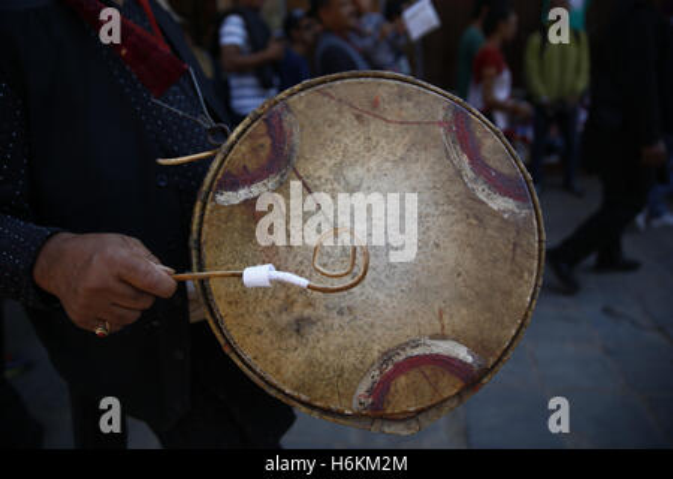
Tell me how far into the scene the spot at (102,32) sits, measured from the camera. [centimetres] Answer in JSON.
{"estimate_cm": 91.4}
What's the depth of the frame drum in this frame (centimetres)? Answer in JSON.
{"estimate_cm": 87.3}
i need the depth for the drumstick seen at (287,277)
[centimetres] Answer in JSON.
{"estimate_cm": 82.7}
What is the depth value of the spot at (250,222) (centimetres)? Answer in JSON.
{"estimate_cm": 87.2}
how far away is the spot at (166,336) from the camera in this shot
[centimetres] Answer in JSON.
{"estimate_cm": 98.9}
the depth at the spot at (102,160) (centimetres)? Answer in JSON.
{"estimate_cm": 93.1}
